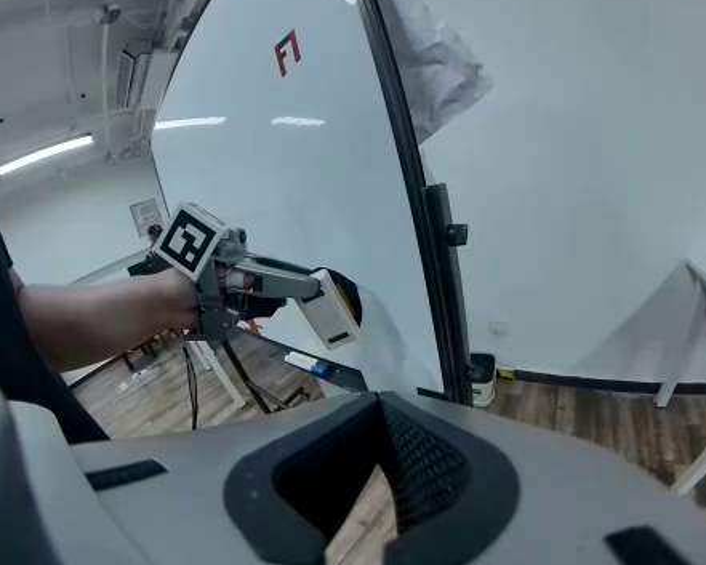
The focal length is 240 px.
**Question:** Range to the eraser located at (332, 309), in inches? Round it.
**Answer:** 13

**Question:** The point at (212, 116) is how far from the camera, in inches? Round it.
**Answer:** 18

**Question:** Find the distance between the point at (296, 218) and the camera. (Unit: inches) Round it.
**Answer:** 16

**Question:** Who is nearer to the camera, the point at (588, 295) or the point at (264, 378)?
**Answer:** point at (588, 295)

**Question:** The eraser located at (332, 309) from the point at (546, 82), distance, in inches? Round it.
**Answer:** 44

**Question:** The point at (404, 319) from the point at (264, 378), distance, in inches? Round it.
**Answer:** 78

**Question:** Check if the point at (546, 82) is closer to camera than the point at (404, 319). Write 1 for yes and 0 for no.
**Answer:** 0

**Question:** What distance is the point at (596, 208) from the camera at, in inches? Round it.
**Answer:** 26

